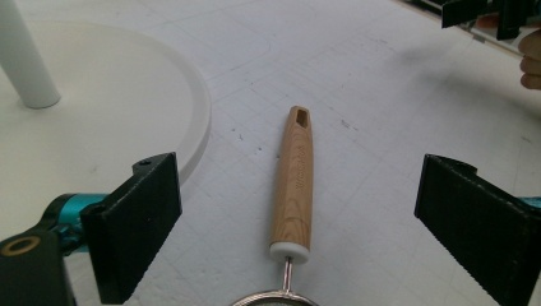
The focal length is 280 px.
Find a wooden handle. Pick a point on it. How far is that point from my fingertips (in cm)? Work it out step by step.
Where the fingertips would meet: at (294, 171), depth: about 11.4 cm
Wooden handle: at (297, 180), depth: about 16.3 cm
Ahead = object depth - fingertip depth = 16.3 - 11.4 = 4.9 cm
Right of the fingertips: about 0.6 cm
Down from the fingertips: about 0.9 cm
Total distance = sqrt(ahead^2 + right^2 + down^2) = sqrt(4.9^2 + 0.6^2 + 0.9^2) = 5.0 cm
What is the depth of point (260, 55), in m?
0.283
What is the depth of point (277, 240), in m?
0.137
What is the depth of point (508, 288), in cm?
6.1
